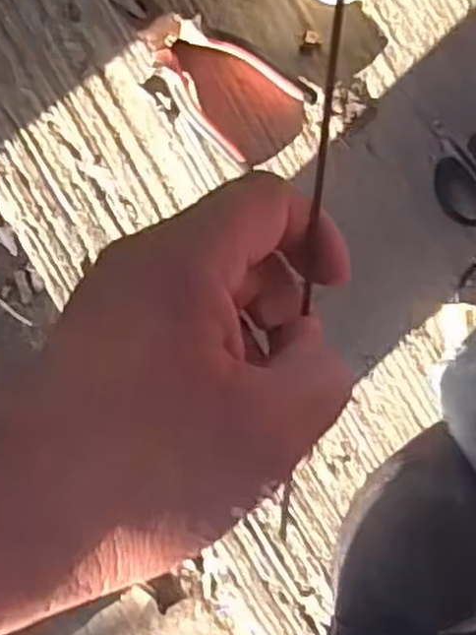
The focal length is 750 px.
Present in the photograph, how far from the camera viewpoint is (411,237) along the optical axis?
580 mm

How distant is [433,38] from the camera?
0.552 meters

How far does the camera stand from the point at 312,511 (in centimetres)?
62.4

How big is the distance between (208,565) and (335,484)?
122 millimetres

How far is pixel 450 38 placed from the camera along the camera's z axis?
55.3cm

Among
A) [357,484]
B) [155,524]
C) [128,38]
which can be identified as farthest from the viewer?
[357,484]

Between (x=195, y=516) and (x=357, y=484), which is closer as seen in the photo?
(x=195, y=516)

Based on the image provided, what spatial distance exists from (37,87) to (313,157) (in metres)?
0.214

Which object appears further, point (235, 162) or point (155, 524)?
point (235, 162)

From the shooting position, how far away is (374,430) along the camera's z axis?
0.612 m

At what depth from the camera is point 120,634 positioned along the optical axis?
2.175 ft

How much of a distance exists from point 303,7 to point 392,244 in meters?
0.187

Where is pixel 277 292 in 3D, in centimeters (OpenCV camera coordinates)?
(1.3, -0.9, 26.6)

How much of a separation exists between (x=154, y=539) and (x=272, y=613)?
1.554 ft

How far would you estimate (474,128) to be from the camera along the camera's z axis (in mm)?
566

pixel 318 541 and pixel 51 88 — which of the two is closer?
pixel 51 88

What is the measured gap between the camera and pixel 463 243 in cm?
57.8

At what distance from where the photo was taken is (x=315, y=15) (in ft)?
1.773

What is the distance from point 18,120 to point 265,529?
0.374 meters

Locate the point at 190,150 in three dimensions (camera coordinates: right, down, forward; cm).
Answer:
(-3.6, -12.6, 55.7)

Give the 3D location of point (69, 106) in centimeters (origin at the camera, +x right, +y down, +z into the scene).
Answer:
(-12.7, -16.0, 54.7)

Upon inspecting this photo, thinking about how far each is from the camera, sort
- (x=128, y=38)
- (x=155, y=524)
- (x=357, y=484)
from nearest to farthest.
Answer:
(x=155, y=524)
(x=128, y=38)
(x=357, y=484)
